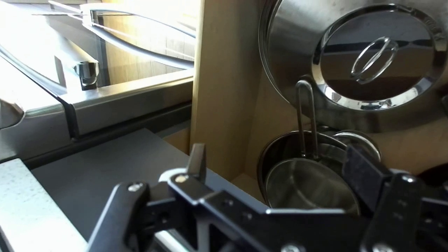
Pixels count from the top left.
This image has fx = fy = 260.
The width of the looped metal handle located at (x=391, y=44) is 4.0 centimetres.
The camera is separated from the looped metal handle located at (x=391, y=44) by 33.6 centimetres.
